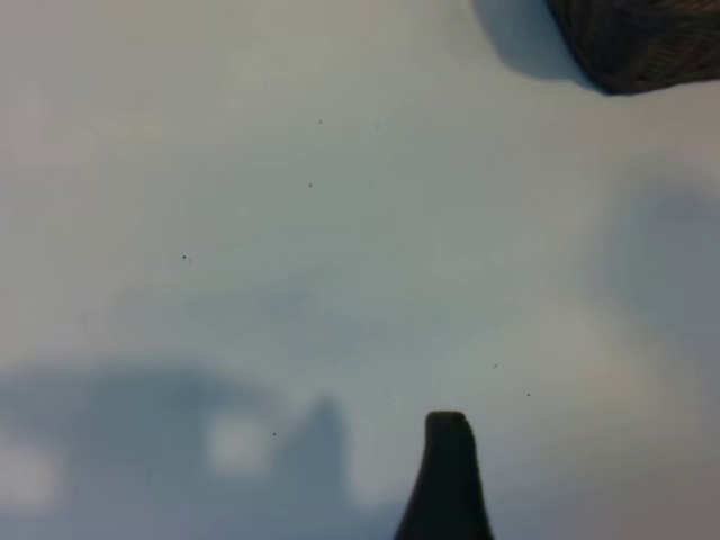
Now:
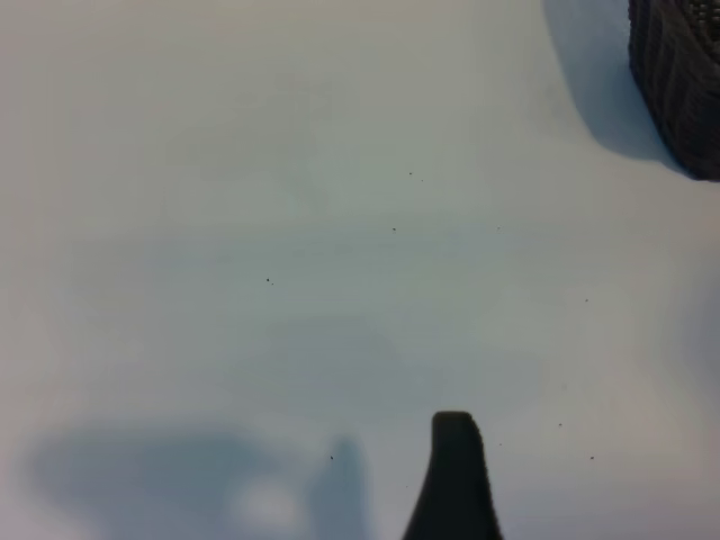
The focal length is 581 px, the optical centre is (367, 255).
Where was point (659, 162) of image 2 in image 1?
[571, 81]
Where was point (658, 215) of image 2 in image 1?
[573, 136]
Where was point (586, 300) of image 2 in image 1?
[510, 233]
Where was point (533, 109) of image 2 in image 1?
[444, 37]
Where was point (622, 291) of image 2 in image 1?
[543, 219]
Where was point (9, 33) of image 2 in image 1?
out of view
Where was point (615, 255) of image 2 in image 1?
[535, 183]
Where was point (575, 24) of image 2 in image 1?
out of view
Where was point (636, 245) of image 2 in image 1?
[553, 171]
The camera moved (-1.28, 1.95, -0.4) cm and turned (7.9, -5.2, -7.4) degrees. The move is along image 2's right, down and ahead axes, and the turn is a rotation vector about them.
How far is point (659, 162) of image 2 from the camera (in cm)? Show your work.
In image 1: (571, 81)
Lens distortion: small
With the camera's turn undone = (571, 81) rotated by (-7.9, 5.2, 7.4) degrees = (642, 191)
Parallax in y = 191 - 162 = 29 px
Pixels from centre = 191 - 255 = -64 px
Depth = (focal length * move down - pixels from centre * move ahead) / parallax = (581 * 1.95 - (-64) * (-0.4)) / 29 = (1132.95 - 25.6) / 29 = 1107.35 / 29 = 38.2 cm
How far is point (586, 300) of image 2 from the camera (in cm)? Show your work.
In image 1: (510, 233)
Lens distortion: small
With the camera's turn undone = (510, 233) rotated by (-7.9, 5.2, 7.4) degrees = (565, 336)
Parallax in y = 336 - 300 = 36 px
Pixels from centre = 336 - 255 = 81 px
Depth = (focal length * move down - pixels from centre * move ahead) / parallax = (581 * 1.95 - 81 * (-0.4)) / 36 = (1132.95 - (-32.4)) / 36 = 1165.35 / 36 = 32.4 cm
